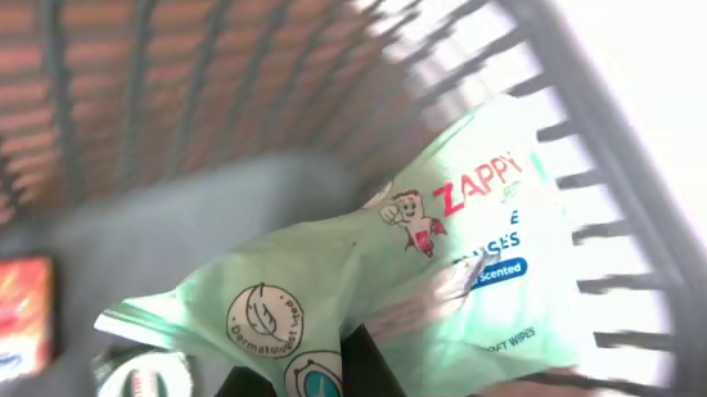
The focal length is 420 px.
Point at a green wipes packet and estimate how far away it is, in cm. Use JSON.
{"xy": [140, 373], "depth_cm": 29.2}
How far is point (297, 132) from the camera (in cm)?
39.5
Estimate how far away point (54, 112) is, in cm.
21.6
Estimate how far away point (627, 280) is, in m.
0.269
